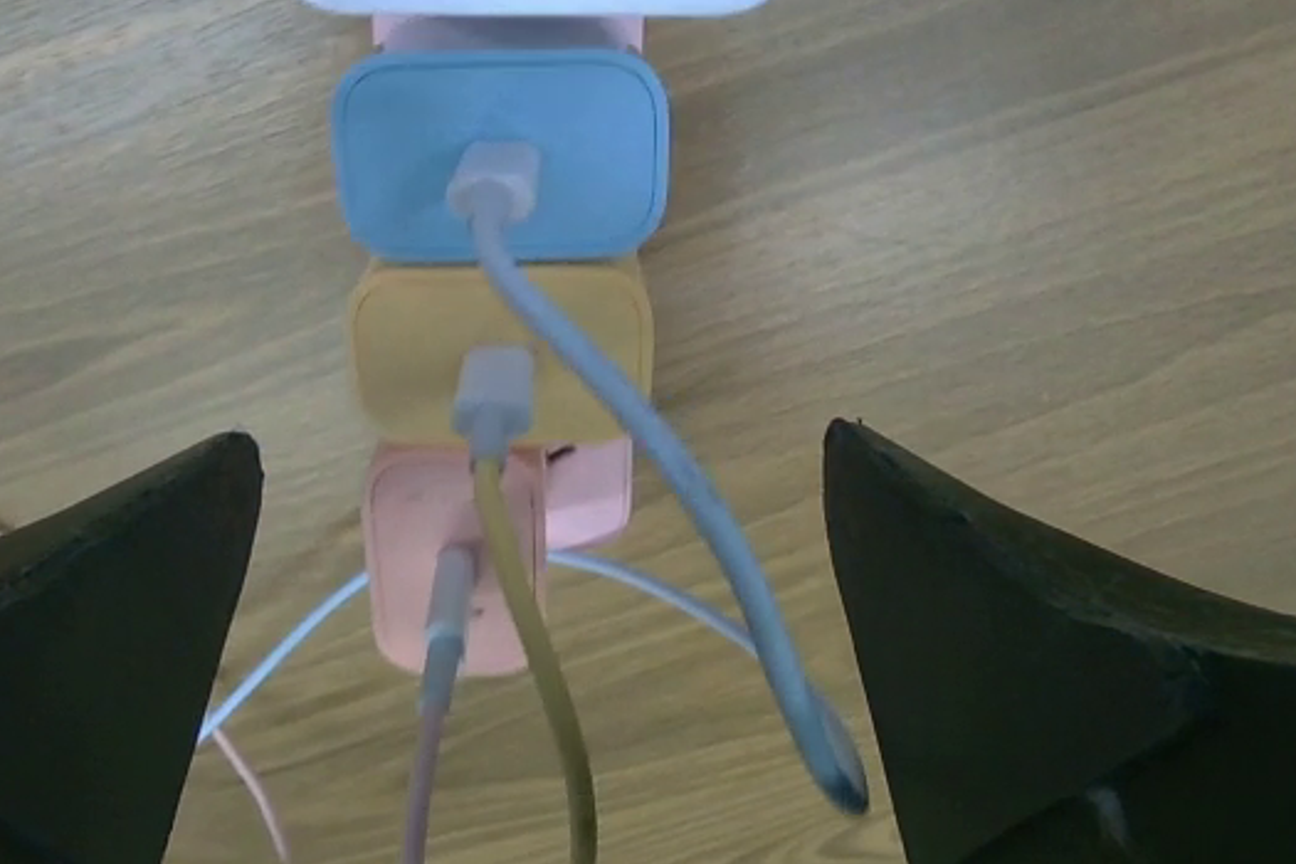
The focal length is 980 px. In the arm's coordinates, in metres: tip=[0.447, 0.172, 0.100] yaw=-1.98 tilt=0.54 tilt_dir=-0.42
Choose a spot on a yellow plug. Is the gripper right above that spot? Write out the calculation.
Yellow plug: pixel (415, 319)
Where the gripper would land: (539, 437)
Offset right in the image ≈ -0.017 m
Offset up in the image ≈ 0.020 m
Image right, in the arm's axes = (cos(yaw), sin(yaw)) = (cos(-1.98), sin(-1.98)) = (-0.398, -0.917)
Image up, in the arm's axes = (-sin(yaw), cos(yaw)) = (0.917, -0.398)
Move = offset right × image right + offset up × image up = -0.017 × (-0.398, -0.917) + 0.020 × (0.917, -0.398) = (0.025, 0.008) m
Target = tip + move = (0.447, 0.172) + (0.025, 0.008) = (0.472, 0.180) m
Distance to move = √(0.025² + 0.008²) = 0.026 m
Lined up (within 0.02 m)? 0.026 ≥ 0.02, so no
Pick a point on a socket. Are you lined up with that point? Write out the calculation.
Socket: pixel (593, 109)
Where the gripper would land: (539, 437)
Offset right in the image ≈ 0.009 m
Offset up in the image ≈ 0.051 m
Image right, in the arm's axes = (cos(yaw), sin(yaw)) = (cos(-1.98), sin(-1.98)) = (-0.398, -0.917)
Image up, in the arm's axes = (-sin(yaw), cos(yaw)) = (0.917, -0.398)
Move = offset right × image right + offset up × image up = 0.009 × (-0.398, -0.917) + 0.051 × (0.917, -0.398) = (0.043, -0.029) m
Target = tip + move = (0.447, 0.172) + (0.043, -0.029) = (0.490, 0.143) m
Distance to move = √(0.043² + (-0.029)²) = 0.052 m
Lined up (within 0.02 m)? 0.052 ≥ 0.02, so no
